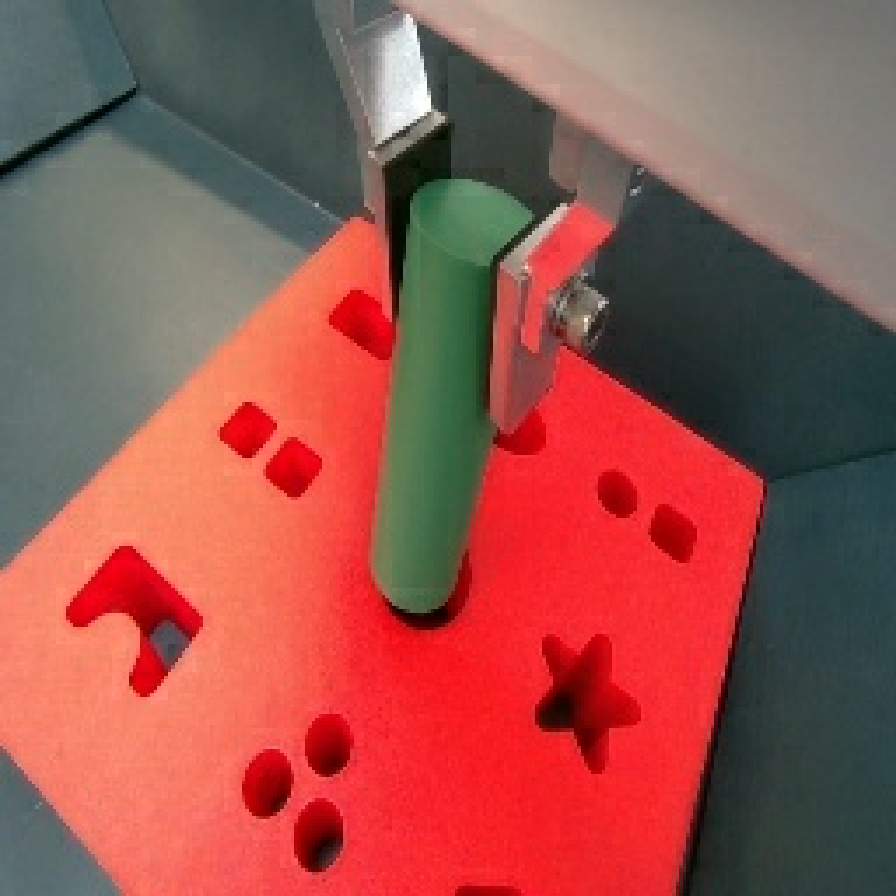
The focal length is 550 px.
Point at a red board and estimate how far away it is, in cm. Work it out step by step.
Location: (551, 736)
Edge pixels: (103, 469), (686, 836)
Apparent span = √((686 − 103)² + (836 − 469)²) = 689 px
Actual span ≈ 23.1 cm
Distance = focal length × actual span ÷ apparent span = 550 × 23.1 ÷ 689 = 18.4 cm
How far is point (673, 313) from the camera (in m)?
0.29
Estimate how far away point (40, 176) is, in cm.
36.5
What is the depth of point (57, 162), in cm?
37.4
